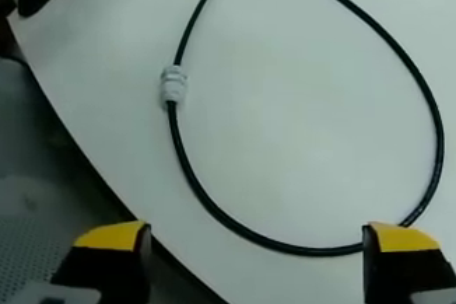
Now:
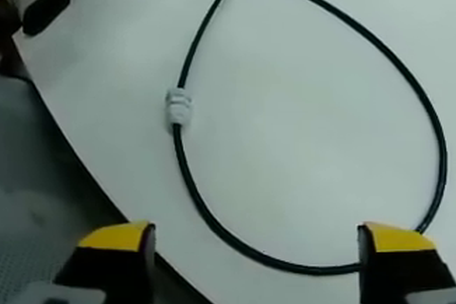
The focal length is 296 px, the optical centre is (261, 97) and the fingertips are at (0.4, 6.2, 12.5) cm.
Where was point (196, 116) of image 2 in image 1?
[191, 94]
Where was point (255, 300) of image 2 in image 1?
[251, 282]
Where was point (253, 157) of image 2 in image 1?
[249, 136]
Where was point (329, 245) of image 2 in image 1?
[327, 227]
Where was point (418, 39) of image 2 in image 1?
[418, 26]
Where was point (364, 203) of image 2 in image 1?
[360, 186]
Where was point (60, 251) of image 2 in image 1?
[53, 236]
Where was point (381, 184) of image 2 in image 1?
[377, 167]
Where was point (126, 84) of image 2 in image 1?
[121, 66]
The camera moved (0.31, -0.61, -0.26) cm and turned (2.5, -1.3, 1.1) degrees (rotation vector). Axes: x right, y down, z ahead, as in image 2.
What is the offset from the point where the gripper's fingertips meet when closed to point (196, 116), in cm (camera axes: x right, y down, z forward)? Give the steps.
Same point in image 1: (191, 94)
Lens distortion: small
With the camera's turn undone = (191, 94) rotated by (-2.5, 1.3, -1.1) degrees = (198, 108)
Shift in y = 108 − 116 = -8 px, too small to triangulate
Estimated depth ≈ 24.7 cm
Right of the camera ≈ -5.6 cm
Down from the camera ≈ 1.7 cm
From the fingertips = (right, down, depth) − fingertips = (-5.6, 1.7, 24.7) − (0.4, 6.2, 12.5) = (-6.0, -4.5, 12.2) cm
Would the fingertips close on that exact spot? no
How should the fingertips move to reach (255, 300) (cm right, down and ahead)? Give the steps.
Same point in image 1: (251, 282)
Lens distortion: too large to triangulate
Estimated depth ≈ 16.1 cm
Right of the camera ≈ -0.4 cm
Down from the camera ≈ 13.3 cm
From the fingertips = (right, down, depth) − fingertips = (-0.4, 13.3, 16.1) − (0.4, 6.2, 12.5) = (-0.8, 7.1, 3.6) cm
Would the fingertips close on that exact spot? no
